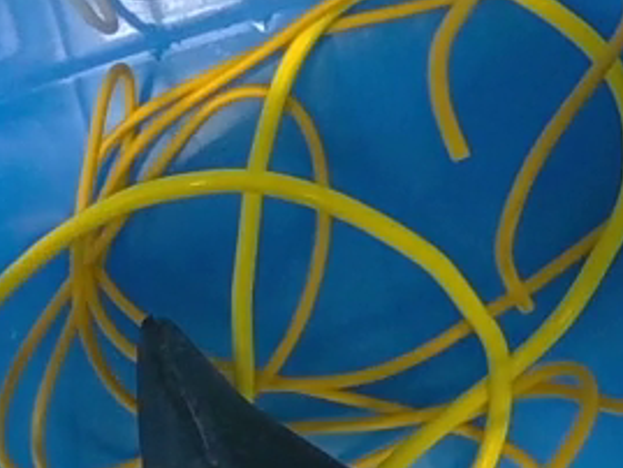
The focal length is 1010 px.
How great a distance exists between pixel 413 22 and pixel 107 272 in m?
0.061

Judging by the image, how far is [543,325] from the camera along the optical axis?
15.3 centimetres

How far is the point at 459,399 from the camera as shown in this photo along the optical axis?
0.157 metres

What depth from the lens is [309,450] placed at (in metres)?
0.096

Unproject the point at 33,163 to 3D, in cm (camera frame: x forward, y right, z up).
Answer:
(16.4, -4.6, 1.2)

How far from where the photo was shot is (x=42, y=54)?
0.466 feet

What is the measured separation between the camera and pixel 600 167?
150 mm

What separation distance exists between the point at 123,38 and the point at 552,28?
0.199 ft

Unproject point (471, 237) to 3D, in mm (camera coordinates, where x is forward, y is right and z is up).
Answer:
(153, 22, 0)

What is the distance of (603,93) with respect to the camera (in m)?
0.148

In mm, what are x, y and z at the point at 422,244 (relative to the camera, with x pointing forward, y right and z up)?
(152, 15, -1)

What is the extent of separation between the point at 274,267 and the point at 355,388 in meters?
0.022

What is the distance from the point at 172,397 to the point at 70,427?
68 mm

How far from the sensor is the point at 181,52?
0.156 meters

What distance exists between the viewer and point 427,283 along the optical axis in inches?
6.10

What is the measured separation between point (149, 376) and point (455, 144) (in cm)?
5.7

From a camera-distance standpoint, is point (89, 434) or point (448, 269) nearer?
point (448, 269)

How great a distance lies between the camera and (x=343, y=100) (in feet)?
0.503

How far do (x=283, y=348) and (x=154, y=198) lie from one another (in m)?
0.031
